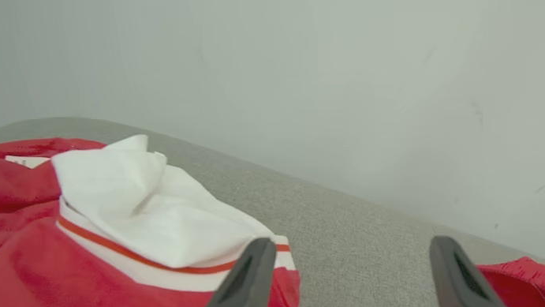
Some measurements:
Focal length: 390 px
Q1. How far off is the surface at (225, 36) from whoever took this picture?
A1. 621 millimeters.

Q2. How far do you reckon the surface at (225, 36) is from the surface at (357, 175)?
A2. roughly 293 millimeters

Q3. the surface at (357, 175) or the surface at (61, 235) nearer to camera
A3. The surface at (61, 235) is nearer the lens.

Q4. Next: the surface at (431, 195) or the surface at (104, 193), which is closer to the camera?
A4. The surface at (104, 193).

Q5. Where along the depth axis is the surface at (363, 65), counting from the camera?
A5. Estimated at 586 millimeters.

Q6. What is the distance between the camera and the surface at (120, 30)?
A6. Around 656 millimeters.

